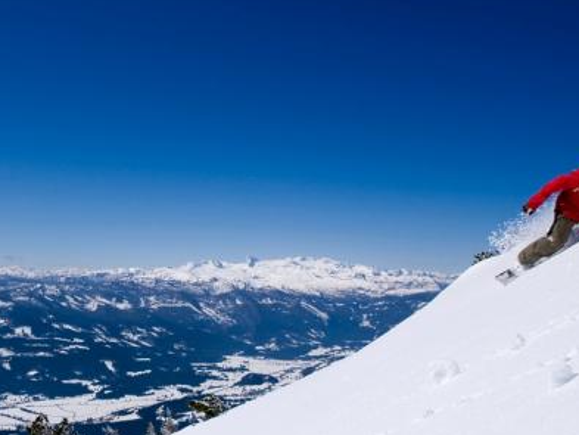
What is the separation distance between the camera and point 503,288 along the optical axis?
46.9 feet

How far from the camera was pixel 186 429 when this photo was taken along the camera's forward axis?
18.1 meters

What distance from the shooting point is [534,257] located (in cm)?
1520

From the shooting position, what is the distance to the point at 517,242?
67.5 ft

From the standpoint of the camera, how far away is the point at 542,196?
48.0ft

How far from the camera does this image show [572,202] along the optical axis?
14.8 metres

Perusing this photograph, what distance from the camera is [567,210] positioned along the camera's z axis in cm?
1491
